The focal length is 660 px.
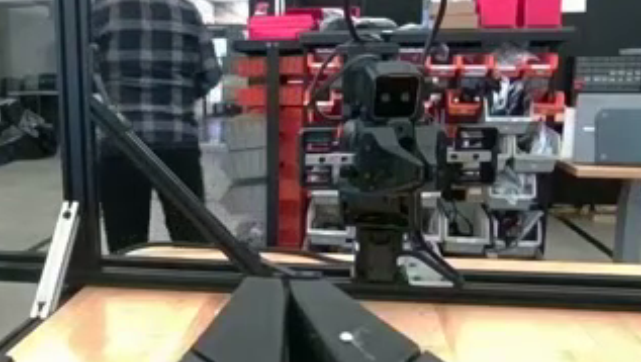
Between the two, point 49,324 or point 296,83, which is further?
point 296,83

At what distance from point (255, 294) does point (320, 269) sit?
707 millimetres

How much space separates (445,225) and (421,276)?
5.254 ft

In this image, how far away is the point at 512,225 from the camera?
2300 millimetres

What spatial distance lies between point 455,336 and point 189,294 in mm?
299

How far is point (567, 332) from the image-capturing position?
698mm

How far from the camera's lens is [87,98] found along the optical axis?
2.432 feet

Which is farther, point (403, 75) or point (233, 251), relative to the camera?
point (233, 251)

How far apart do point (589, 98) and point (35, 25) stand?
3.65 metres

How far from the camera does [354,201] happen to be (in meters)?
0.77

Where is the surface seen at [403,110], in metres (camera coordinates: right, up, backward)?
(0.074, 0.066, -0.635)

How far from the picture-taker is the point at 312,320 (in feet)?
0.29

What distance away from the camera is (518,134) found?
2254 mm

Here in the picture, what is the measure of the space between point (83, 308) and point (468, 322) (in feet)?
1.36

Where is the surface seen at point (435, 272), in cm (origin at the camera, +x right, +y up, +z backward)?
(13.0, -10.5, -79.4)

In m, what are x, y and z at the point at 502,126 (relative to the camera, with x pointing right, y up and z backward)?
(0.574, 0.176, -2.243)

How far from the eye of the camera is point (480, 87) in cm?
228.3

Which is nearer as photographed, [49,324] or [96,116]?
[49,324]

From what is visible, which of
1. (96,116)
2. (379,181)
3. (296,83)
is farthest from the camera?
(296,83)

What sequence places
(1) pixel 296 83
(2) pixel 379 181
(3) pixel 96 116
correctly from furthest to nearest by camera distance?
1. (1) pixel 296 83
2. (3) pixel 96 116
3. (2) pixel 379 181

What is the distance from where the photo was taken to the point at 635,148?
86.70 inches

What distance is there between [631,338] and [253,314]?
68.8 centimetres

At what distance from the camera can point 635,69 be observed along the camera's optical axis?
12.301 feet
